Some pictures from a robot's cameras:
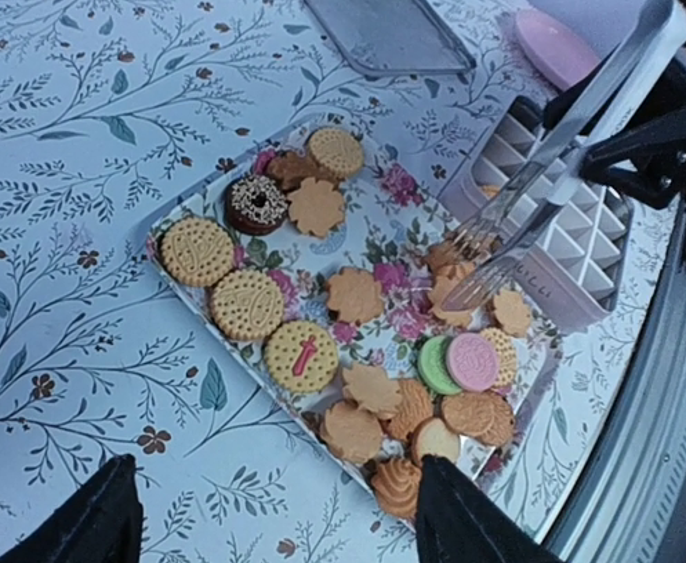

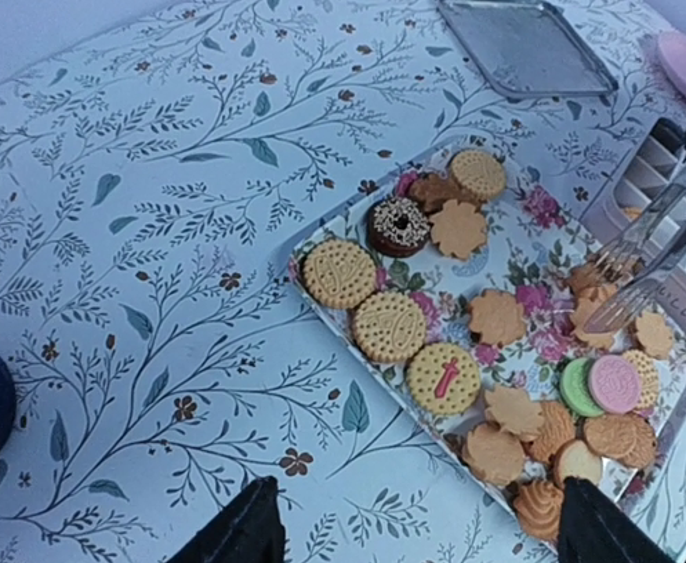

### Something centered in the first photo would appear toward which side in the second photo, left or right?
right

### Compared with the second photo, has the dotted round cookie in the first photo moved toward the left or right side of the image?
left

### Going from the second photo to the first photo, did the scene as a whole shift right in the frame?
no

